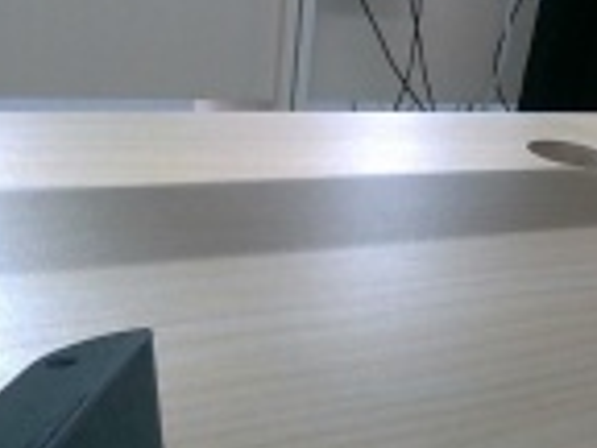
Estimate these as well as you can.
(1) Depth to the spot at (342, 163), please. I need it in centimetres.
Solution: 46.1 cm
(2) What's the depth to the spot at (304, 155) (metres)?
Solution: 0.465 m
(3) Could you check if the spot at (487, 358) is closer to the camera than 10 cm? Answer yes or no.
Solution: no
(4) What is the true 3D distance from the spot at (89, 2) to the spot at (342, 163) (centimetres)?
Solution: 112.8 cm
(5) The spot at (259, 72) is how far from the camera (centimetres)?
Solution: 165.2 cm
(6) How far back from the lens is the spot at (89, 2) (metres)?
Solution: 1.491 m
